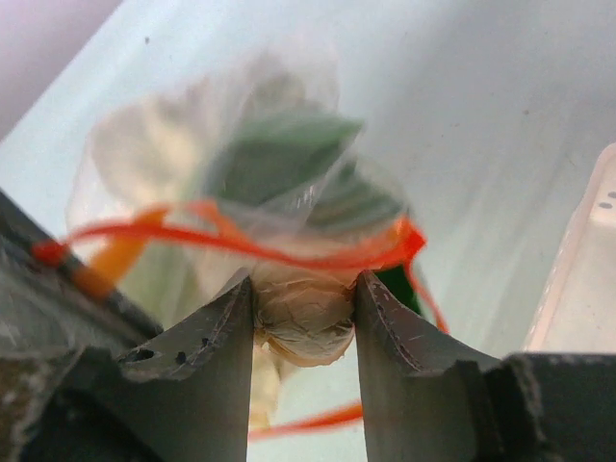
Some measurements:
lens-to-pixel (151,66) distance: 50 centimetres
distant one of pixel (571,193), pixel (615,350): pixel (571,193)
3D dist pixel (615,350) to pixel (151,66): 53 centimetres
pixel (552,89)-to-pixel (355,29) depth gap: 8 centimetres
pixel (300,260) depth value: 13 centimetres
